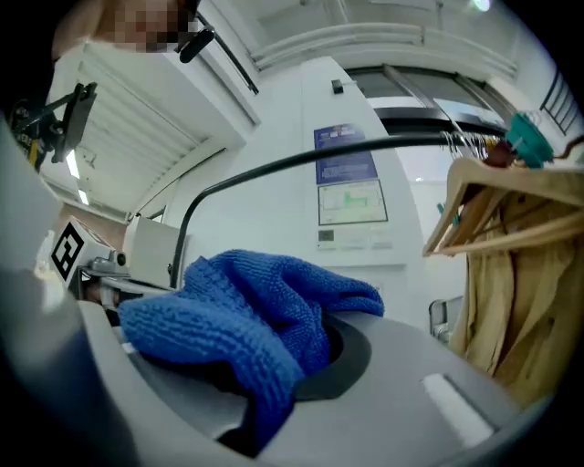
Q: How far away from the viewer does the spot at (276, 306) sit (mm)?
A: 69 mm
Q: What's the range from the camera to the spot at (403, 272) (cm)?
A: 45.3 cm
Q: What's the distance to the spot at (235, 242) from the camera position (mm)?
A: 818 mm
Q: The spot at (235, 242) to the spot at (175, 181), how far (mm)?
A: 1850 mm
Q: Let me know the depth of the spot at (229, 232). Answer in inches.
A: 34.0 in
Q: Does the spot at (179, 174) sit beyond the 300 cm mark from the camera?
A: No
